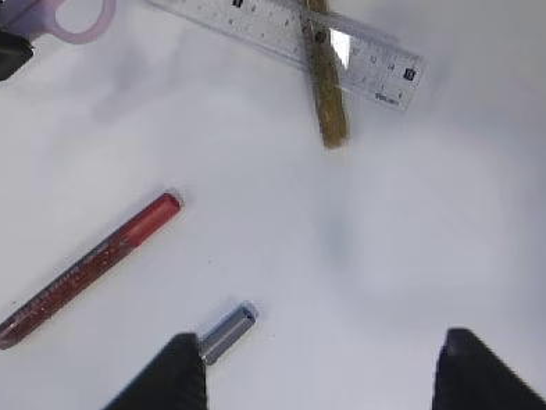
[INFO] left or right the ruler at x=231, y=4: left
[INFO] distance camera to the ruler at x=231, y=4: 36 centimetres
